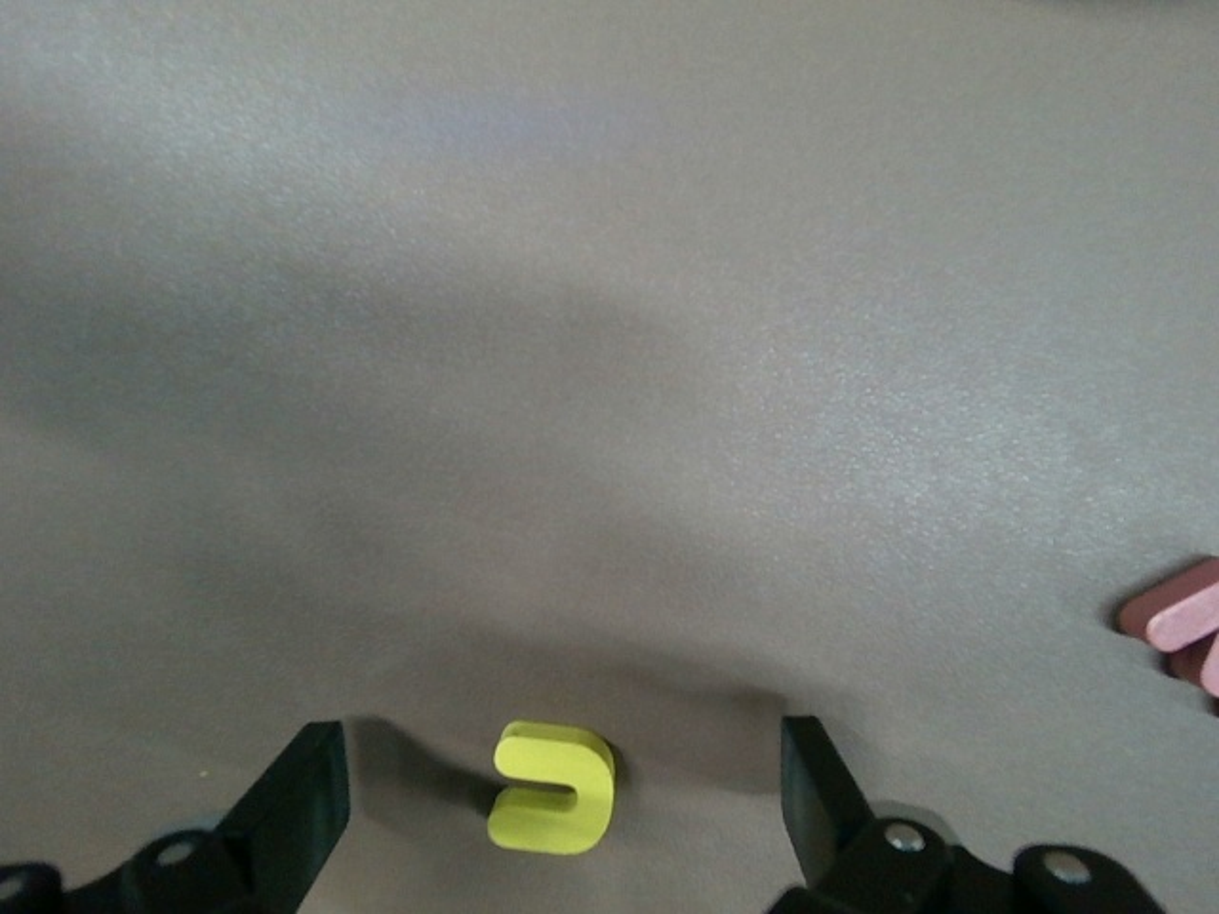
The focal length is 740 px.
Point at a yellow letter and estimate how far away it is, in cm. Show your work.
Location: (536, 819)
Opposite edges: (546, 851), (560, 726)
Span in pixels = √((560 − 546)² + (851 − 726)²) = 126 px
Actual span ≈ 2.4 cm
Depth = focal length × actual span ÷ span in pixels = 740 × 2.4 ÷ 126 = 14.1 cm
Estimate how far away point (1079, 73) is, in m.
0.14
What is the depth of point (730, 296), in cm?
14.2
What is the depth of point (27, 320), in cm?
14.6
